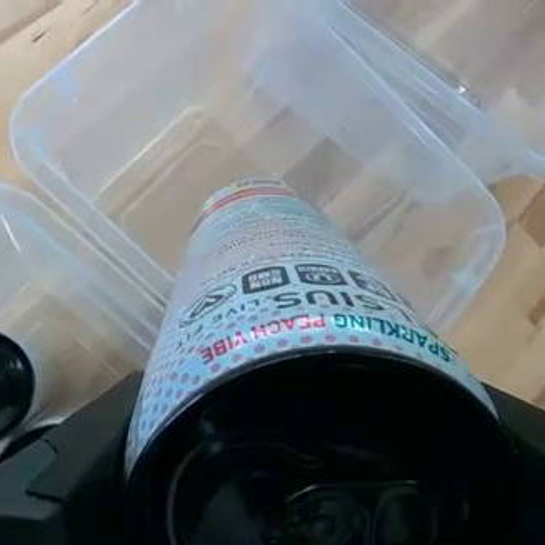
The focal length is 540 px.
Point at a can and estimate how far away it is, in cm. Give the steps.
Position in the image: (317, 457)
Edge pixels: (142, 388), (482, 386)
Size in pixels = √((482 - 142)² + (388 - 386)²) = 340 px
Actual size ≈ 5.1 cm
Depth = focal length × actual size / size in pixels = 540 × 5.1 / 340 = 8.1 cm
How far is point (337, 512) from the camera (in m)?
0.078
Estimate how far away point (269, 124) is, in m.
0.464
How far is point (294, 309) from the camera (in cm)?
8.1
